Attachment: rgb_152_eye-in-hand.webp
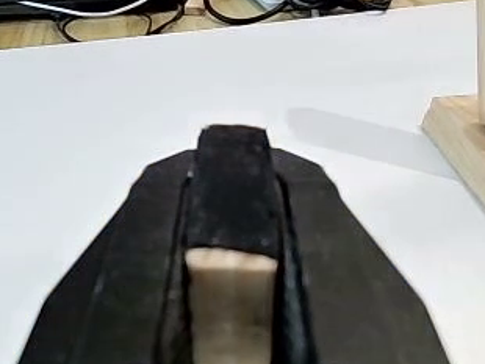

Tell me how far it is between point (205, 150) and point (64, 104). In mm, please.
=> 300 mm
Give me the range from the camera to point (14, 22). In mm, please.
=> 479 mm
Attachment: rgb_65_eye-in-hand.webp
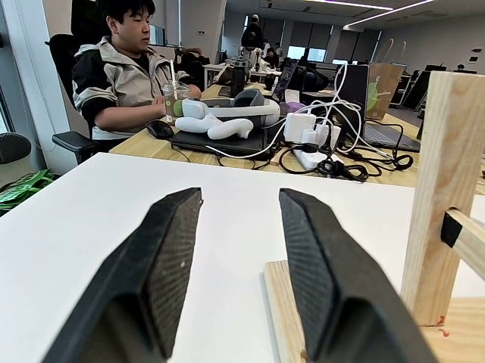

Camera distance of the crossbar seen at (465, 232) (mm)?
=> 154 mm
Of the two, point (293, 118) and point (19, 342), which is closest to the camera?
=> point (19, 342)
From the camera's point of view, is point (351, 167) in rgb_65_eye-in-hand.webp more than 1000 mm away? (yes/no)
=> no
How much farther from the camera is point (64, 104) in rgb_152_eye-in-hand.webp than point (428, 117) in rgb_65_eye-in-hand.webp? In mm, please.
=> 193 mm
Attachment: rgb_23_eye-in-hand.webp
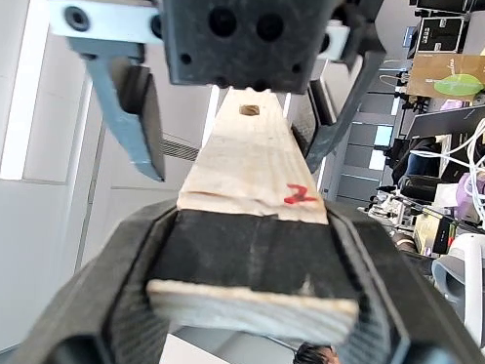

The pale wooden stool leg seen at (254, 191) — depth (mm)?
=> 87 mm
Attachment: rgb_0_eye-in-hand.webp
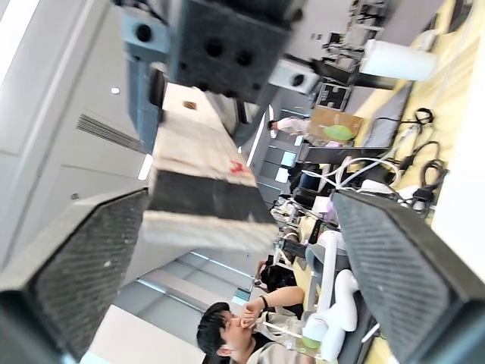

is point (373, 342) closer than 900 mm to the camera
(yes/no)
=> yes
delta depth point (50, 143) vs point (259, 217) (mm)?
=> 1621 mm
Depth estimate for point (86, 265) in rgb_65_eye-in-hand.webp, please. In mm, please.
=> 254 mm
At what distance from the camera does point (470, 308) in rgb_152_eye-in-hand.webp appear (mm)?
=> 221 mm
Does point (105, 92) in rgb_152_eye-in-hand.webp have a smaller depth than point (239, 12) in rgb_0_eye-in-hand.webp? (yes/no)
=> no
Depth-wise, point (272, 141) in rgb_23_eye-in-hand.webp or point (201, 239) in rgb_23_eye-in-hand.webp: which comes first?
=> point (201, 239) in rgb_23_eye-in-hand.webp
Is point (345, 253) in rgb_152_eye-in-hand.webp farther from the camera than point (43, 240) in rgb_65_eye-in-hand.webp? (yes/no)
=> no
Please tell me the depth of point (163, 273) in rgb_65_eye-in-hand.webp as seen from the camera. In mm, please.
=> 62 mm
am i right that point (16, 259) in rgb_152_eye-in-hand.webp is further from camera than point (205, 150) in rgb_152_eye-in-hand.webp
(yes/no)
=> yes
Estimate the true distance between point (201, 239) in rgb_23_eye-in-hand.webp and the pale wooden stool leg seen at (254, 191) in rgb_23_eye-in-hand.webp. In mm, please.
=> 24 mm
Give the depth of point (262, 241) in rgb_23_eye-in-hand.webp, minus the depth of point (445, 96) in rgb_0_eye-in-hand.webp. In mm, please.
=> -446 mm
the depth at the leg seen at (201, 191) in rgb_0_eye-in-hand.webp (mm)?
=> 89 mm
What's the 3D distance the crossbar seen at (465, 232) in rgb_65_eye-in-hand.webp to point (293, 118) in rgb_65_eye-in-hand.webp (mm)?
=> 522 mm
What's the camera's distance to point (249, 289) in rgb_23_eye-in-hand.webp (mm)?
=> 58 mm
